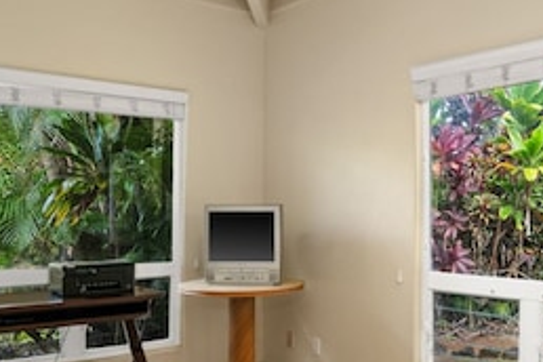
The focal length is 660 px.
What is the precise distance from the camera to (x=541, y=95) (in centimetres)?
326

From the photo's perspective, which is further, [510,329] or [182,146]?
[182,146]

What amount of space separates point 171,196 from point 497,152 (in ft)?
7.65

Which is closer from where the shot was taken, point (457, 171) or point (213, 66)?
point (457, 171)

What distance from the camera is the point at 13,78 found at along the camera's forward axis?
4.19 m

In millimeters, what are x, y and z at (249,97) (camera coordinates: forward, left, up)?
(5105, 138, 620)

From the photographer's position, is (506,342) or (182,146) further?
(182,146)

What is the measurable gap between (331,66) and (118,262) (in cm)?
187

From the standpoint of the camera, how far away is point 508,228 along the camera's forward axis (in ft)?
11.2

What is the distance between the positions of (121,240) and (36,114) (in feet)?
3.10

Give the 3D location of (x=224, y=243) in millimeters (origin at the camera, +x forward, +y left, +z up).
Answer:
(4346, 281, -403)

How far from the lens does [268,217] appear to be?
14.2 feet

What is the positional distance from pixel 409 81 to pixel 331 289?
1497 millimetres

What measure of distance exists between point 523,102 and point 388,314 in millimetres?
1525

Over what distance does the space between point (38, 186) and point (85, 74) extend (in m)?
0.75

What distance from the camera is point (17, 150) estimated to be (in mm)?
4315

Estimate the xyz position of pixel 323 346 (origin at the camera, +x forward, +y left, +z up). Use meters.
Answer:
(4.51, -0.37, -1.14)

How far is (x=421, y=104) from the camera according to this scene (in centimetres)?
386

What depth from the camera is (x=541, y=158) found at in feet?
10.7

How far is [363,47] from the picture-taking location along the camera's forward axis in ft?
14.0

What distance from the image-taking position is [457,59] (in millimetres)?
3570
